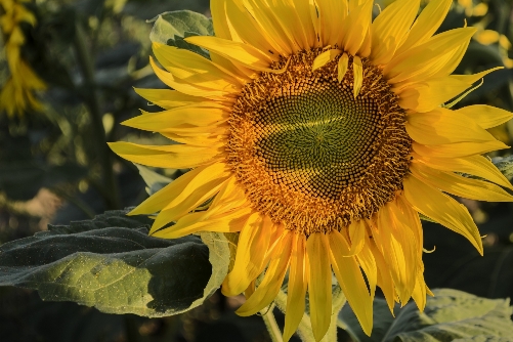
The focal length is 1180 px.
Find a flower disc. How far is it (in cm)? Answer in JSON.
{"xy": [318, 145], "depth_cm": 76.0}
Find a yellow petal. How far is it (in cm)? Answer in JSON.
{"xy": [168, 154], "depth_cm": 74.1}
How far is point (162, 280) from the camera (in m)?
0.70
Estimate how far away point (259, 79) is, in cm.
76.2
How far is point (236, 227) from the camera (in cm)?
75.2
